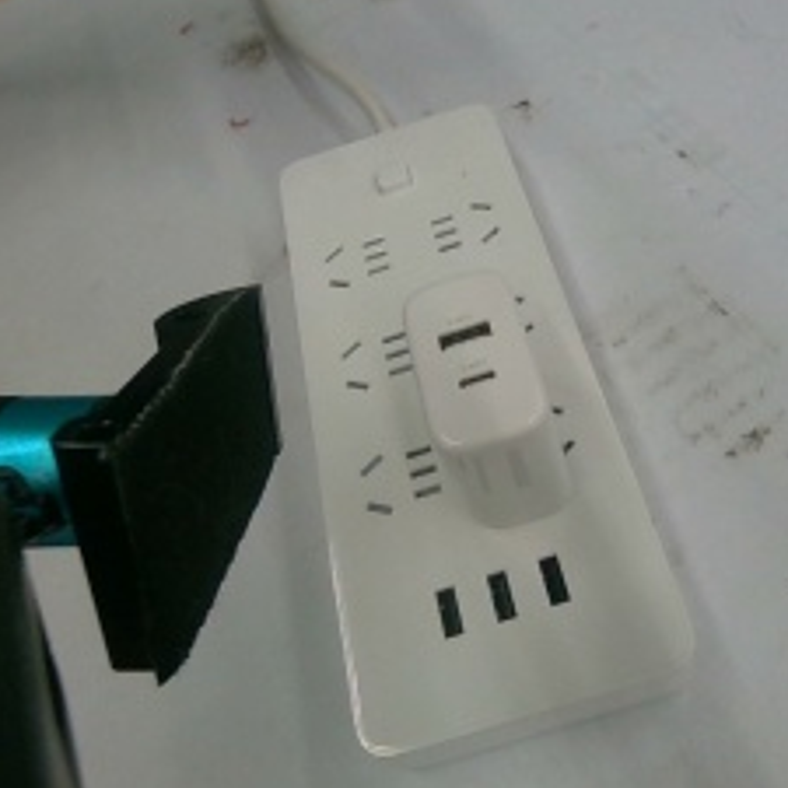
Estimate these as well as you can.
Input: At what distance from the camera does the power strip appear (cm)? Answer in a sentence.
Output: Its depth is about 19.2 centimetres.
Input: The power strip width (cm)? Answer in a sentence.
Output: I'd put it at 8.5 centimetres.
